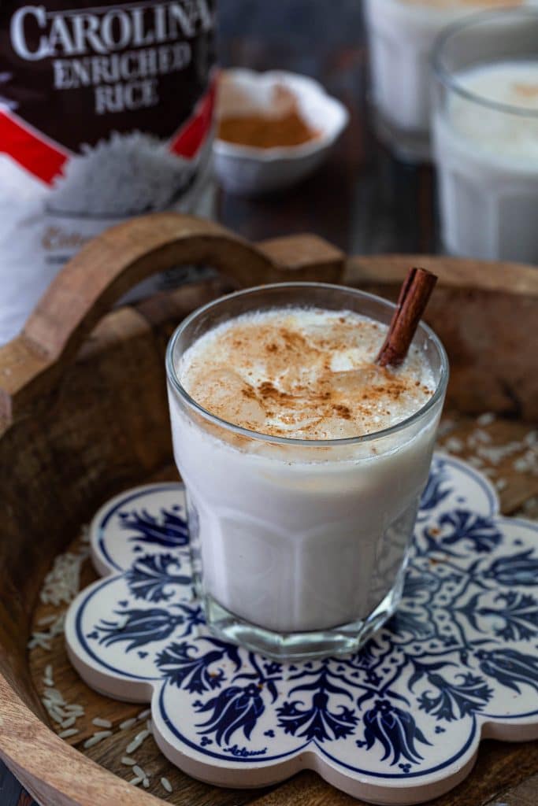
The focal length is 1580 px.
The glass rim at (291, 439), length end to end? It's 8.3 centimeters long.
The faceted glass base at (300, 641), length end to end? It's 5.8 centimeters long.
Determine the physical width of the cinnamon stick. I'd say 0.8 centimeters.
